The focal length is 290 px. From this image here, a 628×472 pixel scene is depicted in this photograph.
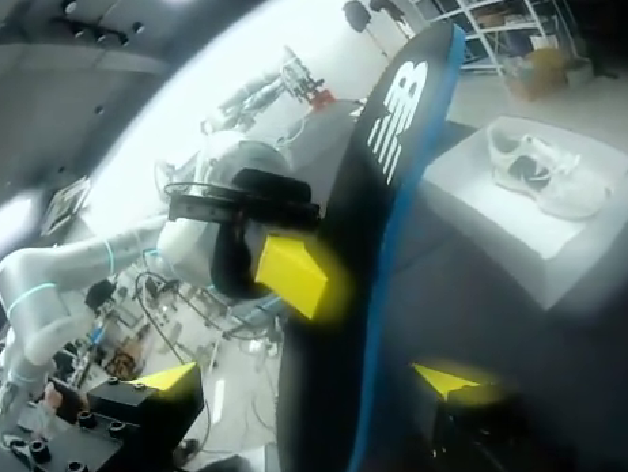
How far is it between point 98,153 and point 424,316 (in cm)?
533.7

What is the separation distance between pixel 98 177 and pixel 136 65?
6.939ft

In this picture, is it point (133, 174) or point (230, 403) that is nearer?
point (230, 403)

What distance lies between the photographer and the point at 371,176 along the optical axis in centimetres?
10.1

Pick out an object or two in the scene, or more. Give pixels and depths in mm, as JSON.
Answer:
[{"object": "insole", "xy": [351, 289], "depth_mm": 97}]

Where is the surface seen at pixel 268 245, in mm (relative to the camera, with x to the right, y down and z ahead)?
(-22, 4, 135)

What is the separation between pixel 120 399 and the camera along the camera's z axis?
58 millimetres

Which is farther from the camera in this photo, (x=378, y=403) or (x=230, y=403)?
(x=230, y=403)

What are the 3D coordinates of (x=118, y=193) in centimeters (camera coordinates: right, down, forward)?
(-333.1, -81.0, 408.9)

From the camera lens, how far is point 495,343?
315 millimetres

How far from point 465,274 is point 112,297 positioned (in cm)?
488.0

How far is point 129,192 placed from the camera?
13.522 ft

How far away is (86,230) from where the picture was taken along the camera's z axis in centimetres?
409.4

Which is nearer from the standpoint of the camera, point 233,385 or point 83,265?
point 83,265

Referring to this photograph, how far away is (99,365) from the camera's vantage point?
2.827m

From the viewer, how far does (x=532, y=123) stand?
434 mm

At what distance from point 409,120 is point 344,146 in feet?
4.789

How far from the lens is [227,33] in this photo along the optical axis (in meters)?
3.447
